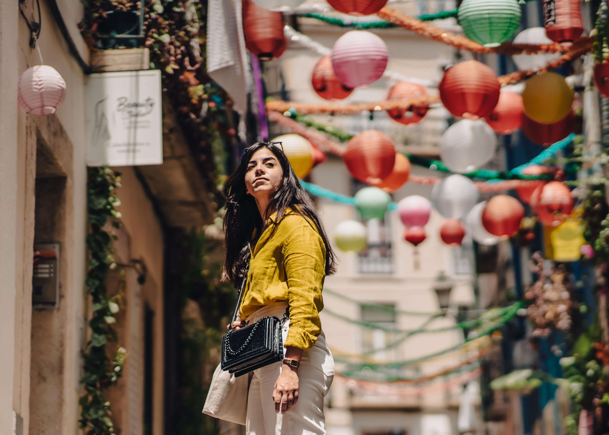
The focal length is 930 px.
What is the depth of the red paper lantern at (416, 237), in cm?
1163.3
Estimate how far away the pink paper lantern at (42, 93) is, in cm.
482.4
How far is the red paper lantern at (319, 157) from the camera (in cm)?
1081.2
